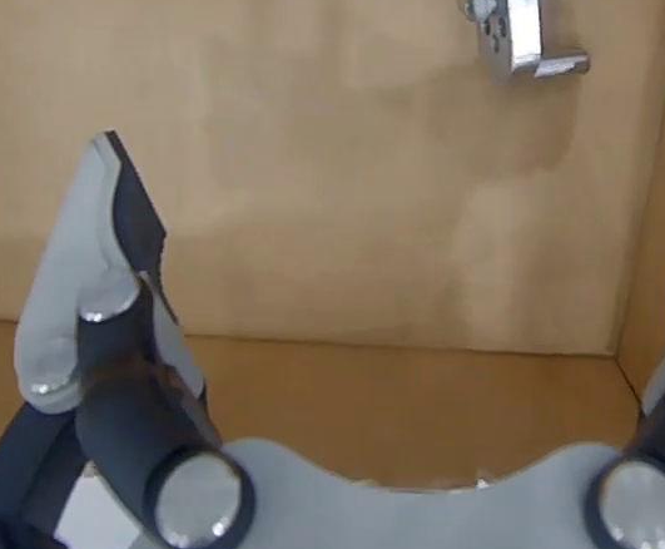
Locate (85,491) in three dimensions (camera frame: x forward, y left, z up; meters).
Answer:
(0.298, 0.102, -0.090)

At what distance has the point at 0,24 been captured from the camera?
0.203 m

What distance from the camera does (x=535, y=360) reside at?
9.51 inches

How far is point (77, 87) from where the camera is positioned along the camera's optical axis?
21.1cm

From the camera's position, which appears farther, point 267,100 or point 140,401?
point 267,100

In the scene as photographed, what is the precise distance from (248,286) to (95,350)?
15.0 cm

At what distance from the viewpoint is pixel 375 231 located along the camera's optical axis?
22.7 centimetres

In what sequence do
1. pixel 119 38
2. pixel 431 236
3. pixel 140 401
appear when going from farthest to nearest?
pixel 431 236, pixel 119 38, pixel 140 401

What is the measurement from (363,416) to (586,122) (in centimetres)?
12.8

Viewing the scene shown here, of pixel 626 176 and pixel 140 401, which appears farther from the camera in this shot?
pixel 626 176

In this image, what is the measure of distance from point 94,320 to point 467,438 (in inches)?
5.89

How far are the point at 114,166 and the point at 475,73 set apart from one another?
0.134 m

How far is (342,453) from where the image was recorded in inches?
8.07

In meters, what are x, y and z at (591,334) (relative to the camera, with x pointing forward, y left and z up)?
(0.239, -0.104, -0.024)

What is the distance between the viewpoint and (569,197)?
0.216 metres

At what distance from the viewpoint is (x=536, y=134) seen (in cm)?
20.6

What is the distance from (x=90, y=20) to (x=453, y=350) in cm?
18.0

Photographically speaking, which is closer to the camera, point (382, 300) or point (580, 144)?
point (580, 144)

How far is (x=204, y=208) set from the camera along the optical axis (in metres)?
0.228

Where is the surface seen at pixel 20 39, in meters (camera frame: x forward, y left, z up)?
(0.205, 0.107, 0.079)

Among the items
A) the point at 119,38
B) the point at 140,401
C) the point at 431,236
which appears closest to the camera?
the point at 140,401

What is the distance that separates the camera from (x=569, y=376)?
23.5cm

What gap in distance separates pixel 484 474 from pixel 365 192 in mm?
97
